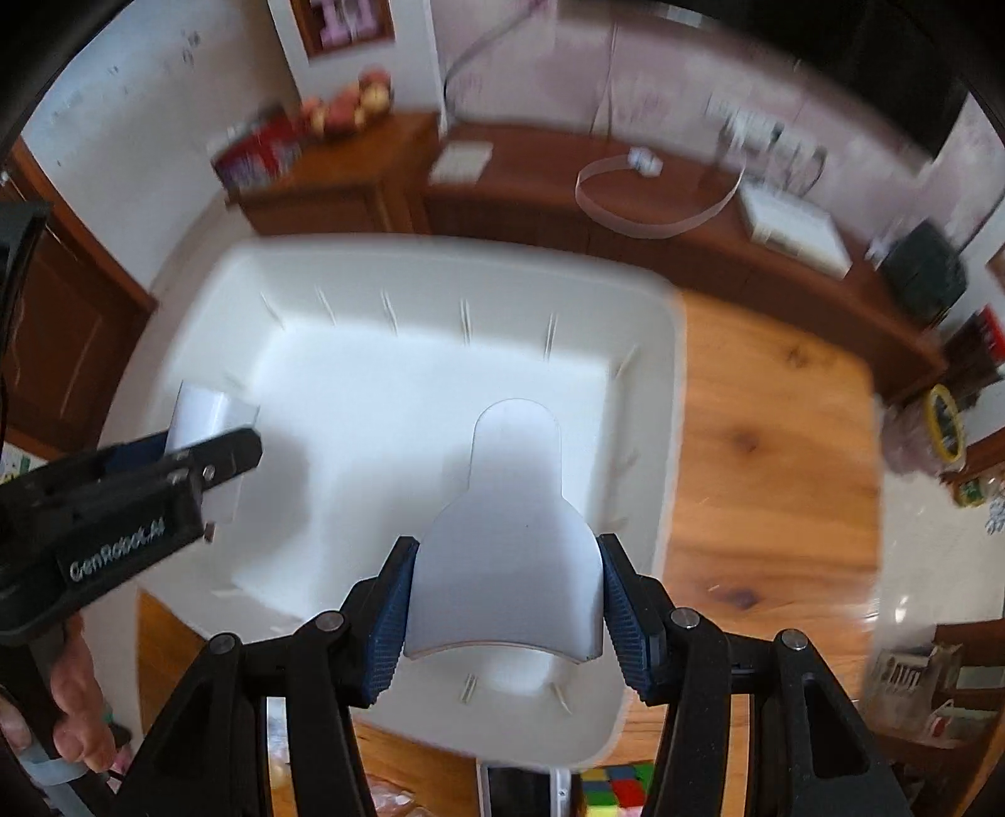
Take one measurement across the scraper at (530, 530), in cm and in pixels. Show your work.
Real span: about 4.5 cm
Opposite edges: (429, 529), (592, 532)
Span in pixels = sqrt((592 - 429)^2 + (532 - 529)^2) = 163 px
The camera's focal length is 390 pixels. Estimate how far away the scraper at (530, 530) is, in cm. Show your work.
Distance = focal length * real span / span in pixels = 390 * 4.5 / 163 = 10.8 cm
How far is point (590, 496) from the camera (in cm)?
23.1
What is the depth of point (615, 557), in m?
0.101
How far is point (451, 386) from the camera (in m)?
0.255
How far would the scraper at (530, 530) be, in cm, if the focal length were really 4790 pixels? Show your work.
Distance = focal length * real span / span in pixels = 4790 * 4.5 / 163 = 132.2 cm
